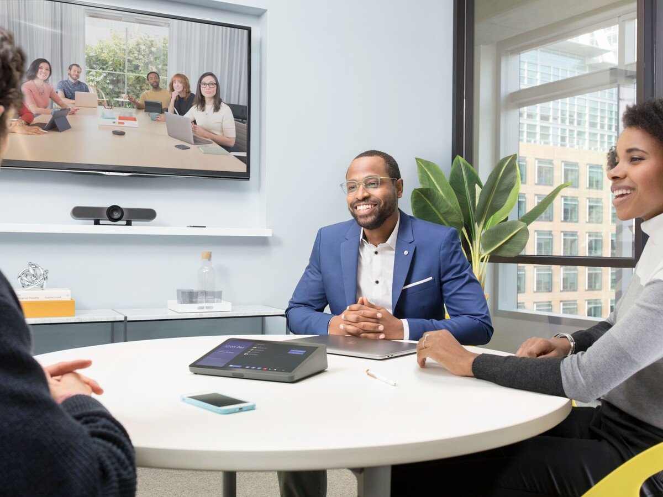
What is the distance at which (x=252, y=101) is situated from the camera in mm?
4148

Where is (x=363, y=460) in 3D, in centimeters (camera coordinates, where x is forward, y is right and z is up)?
(85, 5, -30)

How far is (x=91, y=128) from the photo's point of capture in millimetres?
3604

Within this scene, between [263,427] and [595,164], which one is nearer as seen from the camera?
[263,427]

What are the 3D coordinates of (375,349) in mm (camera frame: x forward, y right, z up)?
(1643, 121, -278)

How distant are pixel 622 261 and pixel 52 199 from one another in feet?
11.4

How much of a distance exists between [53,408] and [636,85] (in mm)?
3783

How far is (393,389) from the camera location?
4.02 ft

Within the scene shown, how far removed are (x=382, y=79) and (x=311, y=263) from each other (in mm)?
2459

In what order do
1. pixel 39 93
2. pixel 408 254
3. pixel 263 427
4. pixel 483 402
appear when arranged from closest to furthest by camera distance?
pixel 263 427 < pixel 483 402 < pixel 408 254 < pixel 39 93

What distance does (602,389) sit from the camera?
3.76ft

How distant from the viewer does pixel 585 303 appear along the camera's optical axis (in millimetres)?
3838

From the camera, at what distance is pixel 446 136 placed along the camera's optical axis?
481 cm

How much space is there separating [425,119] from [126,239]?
2446 mm

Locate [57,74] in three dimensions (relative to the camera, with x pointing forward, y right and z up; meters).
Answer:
(3.49, -1.61, 1.02)

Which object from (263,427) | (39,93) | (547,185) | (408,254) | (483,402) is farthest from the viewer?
(547,185)

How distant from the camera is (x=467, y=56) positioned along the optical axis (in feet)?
15.7

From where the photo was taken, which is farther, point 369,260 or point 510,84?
point 510,84

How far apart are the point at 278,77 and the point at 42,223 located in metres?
1.81

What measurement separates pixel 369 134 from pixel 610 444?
3.42 metres

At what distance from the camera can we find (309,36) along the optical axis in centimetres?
424

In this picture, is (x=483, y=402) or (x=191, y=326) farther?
(x=191, y=326)

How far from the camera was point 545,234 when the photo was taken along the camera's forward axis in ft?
13.7
